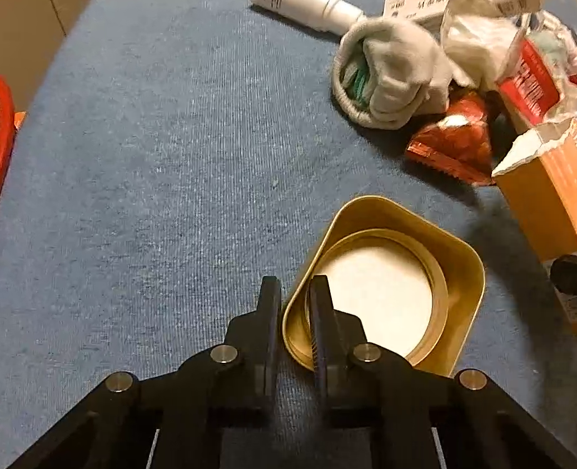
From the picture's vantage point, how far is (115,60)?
175 mm

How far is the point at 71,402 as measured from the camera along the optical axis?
0.375 feet

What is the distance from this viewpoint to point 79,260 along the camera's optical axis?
135 millimetres

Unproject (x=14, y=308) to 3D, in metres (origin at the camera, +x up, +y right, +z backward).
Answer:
(-0.040, -0.131, -0.123)

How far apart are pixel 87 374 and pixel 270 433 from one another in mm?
80

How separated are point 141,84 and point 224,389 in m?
0.171

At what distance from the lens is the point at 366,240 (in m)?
0.123

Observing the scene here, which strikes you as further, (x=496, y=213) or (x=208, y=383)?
(x=496, y=213)

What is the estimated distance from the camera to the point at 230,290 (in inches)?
5.49

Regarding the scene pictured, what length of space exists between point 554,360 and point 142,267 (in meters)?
0.217

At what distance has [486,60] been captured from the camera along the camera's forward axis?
134 millimetres

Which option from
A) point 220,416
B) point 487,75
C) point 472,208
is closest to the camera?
point 220,416

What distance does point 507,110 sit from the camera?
0.475ft

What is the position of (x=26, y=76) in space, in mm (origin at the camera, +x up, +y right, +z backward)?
(454, -814, -737)

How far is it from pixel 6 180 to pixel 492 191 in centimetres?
27.6

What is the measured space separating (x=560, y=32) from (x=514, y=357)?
10.48 inches

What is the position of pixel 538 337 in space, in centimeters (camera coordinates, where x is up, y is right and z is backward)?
(-6.0, 13.2, -14.2)

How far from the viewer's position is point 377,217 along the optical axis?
117 millimetres

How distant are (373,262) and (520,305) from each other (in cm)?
9.8

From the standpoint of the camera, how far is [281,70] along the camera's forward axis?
0.597 feet

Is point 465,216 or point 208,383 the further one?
point 465,216

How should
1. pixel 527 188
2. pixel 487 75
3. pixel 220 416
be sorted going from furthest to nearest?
1. pixel 487 75
2. pixel 527 188
3. pixel 220 416

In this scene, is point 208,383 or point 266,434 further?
point 266,434
